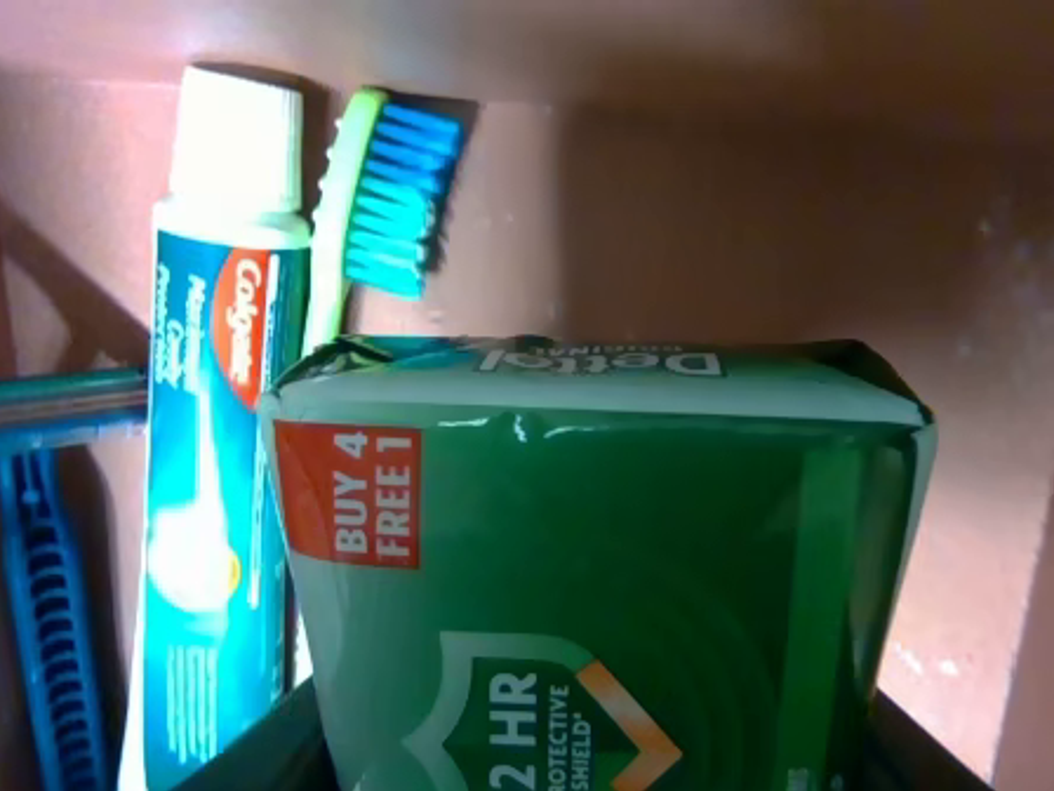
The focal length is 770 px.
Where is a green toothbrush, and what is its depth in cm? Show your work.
Pixel: (377, 191)
Edge pixels: (317, 210), (442, 242)
Size in the image = sqrt((442 - 317)**2 + (242 - 210)**2) = 129 px
Physical size ~ 2.0 cm
Distance from the camera = focal length * physical size / size in the image = 770 * 2.0 / 129 = 11.9 cm
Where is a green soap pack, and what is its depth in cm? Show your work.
Pixel: (601, 615)
Edge pixels: (295, 592), (897, 592)
Size in the image = 897 - 295 = 602 px
Physical size ~ 4.9 cm
Distance from the camera = focal length * physical size / size in the image = 770 * 4.9 / 602 = 6.3 cm
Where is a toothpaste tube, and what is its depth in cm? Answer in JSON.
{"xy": [201, 472], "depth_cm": 12.0}
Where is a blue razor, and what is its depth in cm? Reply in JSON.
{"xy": [50, 615], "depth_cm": 13.6}
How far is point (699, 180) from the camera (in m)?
0.121
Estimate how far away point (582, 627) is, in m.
0.062
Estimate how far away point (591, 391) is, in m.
0.060
